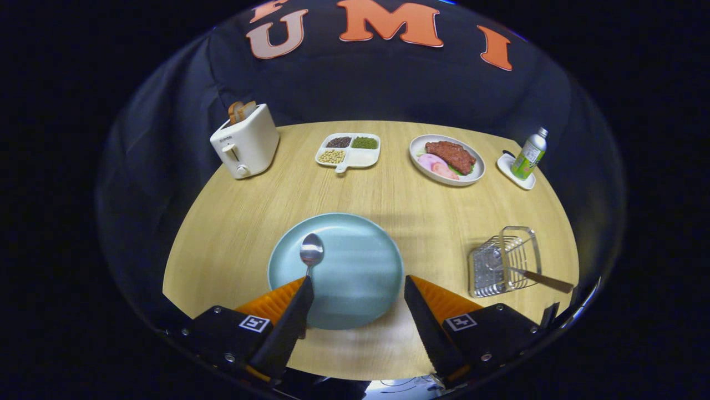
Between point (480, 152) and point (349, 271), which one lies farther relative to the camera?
point (480, 152)

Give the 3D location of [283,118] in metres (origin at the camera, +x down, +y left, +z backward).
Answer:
(-0.459, 0.345, -0.676)

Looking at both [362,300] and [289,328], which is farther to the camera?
[362,300]

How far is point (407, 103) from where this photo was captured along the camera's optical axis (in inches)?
22.31

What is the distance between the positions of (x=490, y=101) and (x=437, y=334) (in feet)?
2.75

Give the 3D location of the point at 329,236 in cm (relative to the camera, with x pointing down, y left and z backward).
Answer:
(5.6, 5.1, -29.3)

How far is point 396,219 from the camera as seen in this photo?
319mm

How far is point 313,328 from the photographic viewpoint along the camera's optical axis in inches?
7.93

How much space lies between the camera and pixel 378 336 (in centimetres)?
19.3

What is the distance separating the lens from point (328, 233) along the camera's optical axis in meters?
0.30

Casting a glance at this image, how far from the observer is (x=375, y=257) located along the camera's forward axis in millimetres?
268

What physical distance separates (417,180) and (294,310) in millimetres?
359

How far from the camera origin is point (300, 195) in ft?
1.21

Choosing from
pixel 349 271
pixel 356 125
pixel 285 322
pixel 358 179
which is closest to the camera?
pixel 285 322

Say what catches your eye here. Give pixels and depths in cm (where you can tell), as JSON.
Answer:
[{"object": "green bottle", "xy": [529, 153]}, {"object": "wire cutlery holder", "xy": [503, 261]}, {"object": "steel spoon", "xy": [311, 250], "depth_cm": 27.0}, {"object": "white toaster", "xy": [246, 141], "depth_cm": 33.2}, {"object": "pale blue plate", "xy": [355, 278], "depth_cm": 25.0}, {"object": "brown handle", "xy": [547, 279]}]

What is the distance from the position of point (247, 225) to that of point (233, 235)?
40 millimetres

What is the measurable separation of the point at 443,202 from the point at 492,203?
12.7cm

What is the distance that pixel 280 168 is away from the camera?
0.43m
